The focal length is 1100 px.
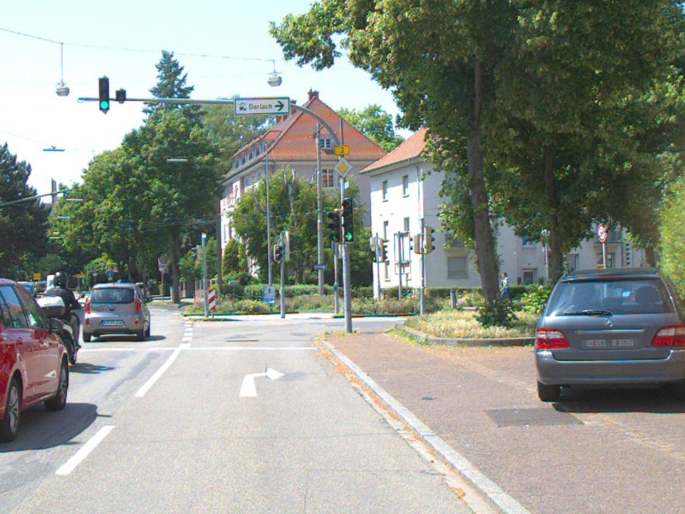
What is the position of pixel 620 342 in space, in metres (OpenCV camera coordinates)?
(3.02, 0.89, 12.18)

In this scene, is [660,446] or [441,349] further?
[441,349]

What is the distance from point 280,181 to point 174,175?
7.87 m

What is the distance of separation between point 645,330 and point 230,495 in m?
5.78

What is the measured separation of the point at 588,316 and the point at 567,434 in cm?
186

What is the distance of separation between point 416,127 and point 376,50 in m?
6.75

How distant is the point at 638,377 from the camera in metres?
12.0

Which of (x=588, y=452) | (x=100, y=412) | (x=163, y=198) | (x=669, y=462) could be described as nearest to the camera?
(x=669, y=462)

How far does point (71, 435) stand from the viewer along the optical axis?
11.3 m

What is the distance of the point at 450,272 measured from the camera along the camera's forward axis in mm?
78877

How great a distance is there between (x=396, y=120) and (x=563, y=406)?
53.0 ft

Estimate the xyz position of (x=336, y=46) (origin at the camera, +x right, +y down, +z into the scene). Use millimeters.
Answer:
(-128, -4361, 24171)

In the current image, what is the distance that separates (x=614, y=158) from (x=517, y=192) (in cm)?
454

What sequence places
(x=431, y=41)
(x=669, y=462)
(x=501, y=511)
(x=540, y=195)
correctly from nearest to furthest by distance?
(x=501, y=511), (x=669, y=462), (x=431, y=41), (x=540, y=195)

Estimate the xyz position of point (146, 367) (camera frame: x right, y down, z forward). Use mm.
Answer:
(-3581, 1916, 19883)

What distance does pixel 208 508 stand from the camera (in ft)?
25.0

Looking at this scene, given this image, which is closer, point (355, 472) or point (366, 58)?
point (355, 472)

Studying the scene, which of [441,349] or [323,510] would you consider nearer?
[323,510]

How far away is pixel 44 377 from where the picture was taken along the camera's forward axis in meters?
12.0

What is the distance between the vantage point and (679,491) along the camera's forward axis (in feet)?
25.7

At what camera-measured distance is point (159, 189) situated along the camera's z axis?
247 ft

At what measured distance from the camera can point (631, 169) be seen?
2936 cm

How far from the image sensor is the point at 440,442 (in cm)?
1060
